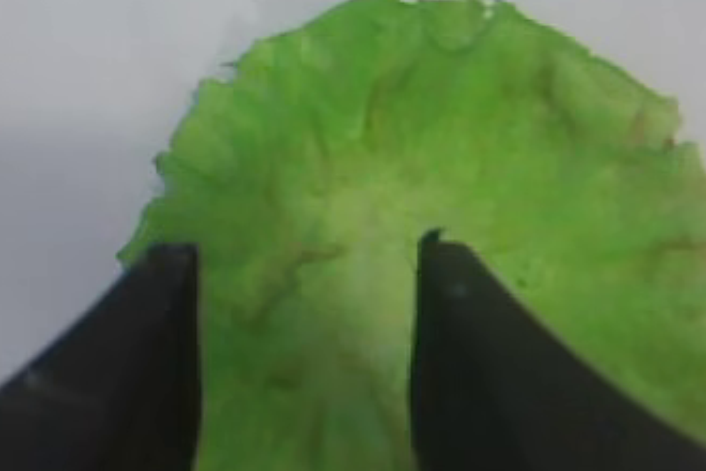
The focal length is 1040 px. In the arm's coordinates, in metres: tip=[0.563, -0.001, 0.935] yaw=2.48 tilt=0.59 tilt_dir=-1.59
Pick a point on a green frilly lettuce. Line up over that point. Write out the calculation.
Green frilly lettuce: at (384, 123)
Going straight down, the gripper lands at: (479, 268)
Gap right in the image ~ -0.014 m
Gap up in the image ~ 0.029 m
Image right, in the arm's axes = (cos(yaw), sin(yaw)) = (cos(2.48), sin(2.48)) = (-0.789, 0.614)
Image up, in the arm's axes = (-sin(yaw), cos(yaw)) = (-0.614, -0.789)
Move = gap right * image right + gap up * image up = -0.014 * (-0.789, 0.614) + 0.029 * (-0.614, -0.789) = (-0.007, -0.031) m
New position = tip + move = (0.563, -0.001) + (-0.007, -0.031) = (0.556, -0.032) m
Distance to move = sqrt((-0.007)**2 + (-0.031)**2) = 0.032 m
Already lined up (within 0.02 m)? 0.032 >= 0.02, so no
